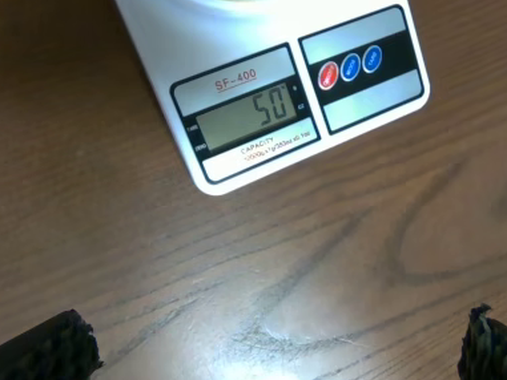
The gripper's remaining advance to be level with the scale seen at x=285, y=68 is 16.4cm.
